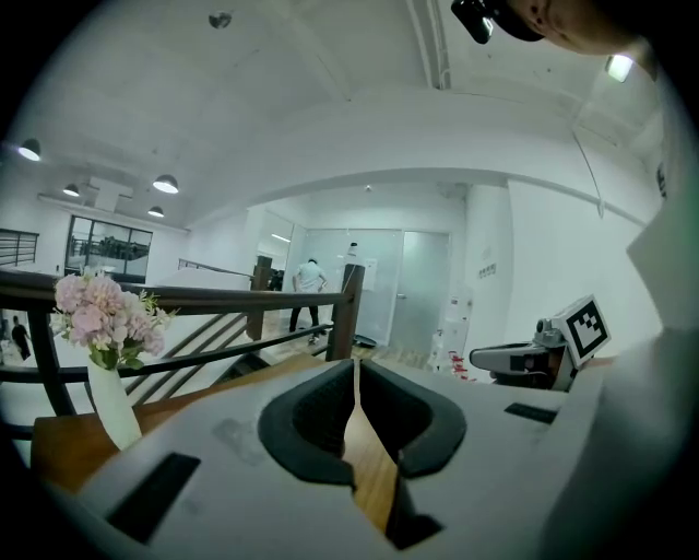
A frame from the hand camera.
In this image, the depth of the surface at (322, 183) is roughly 166 centimetres.
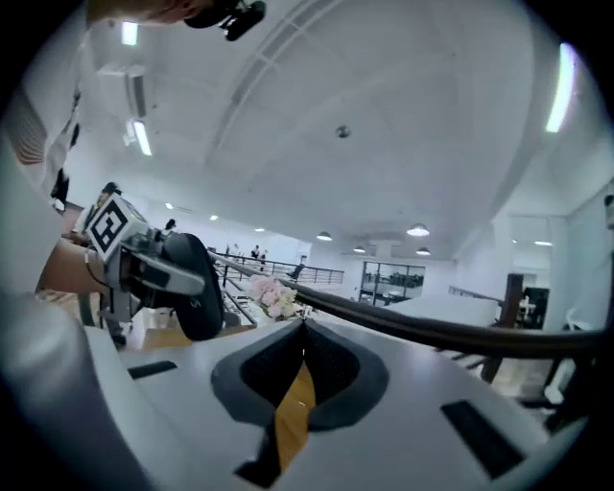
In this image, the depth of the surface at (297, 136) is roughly 238 centimetres.
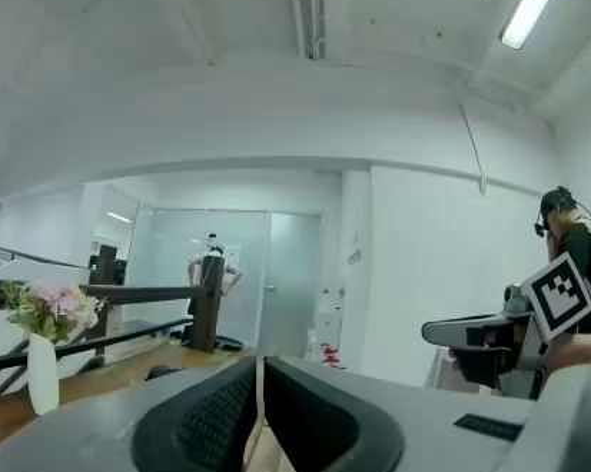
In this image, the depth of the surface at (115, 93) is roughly 211 centimetres.
